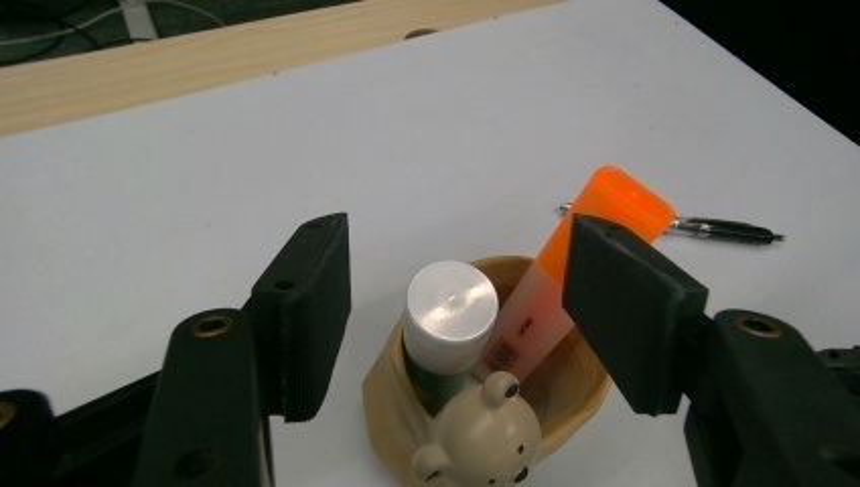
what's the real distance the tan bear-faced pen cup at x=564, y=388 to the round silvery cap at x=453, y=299 79 mm or so.
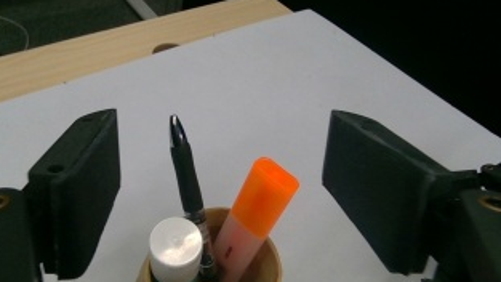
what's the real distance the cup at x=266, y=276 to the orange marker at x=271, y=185 69 mm or so.
